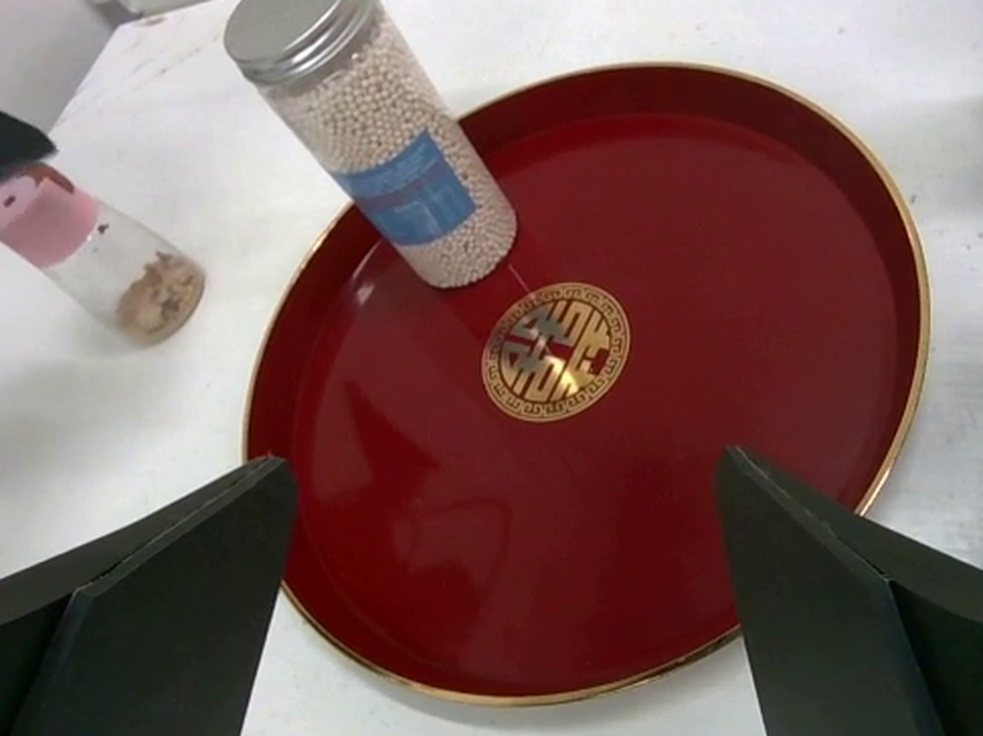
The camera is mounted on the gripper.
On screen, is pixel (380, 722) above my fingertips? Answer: No
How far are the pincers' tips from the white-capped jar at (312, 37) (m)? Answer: ~0.199 m
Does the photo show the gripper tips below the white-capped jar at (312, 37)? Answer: Yes
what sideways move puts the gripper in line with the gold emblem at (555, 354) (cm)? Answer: 1.7 cm to the right
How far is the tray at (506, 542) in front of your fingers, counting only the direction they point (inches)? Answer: ~2.8 in
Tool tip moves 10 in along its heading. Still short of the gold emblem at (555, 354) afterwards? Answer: No
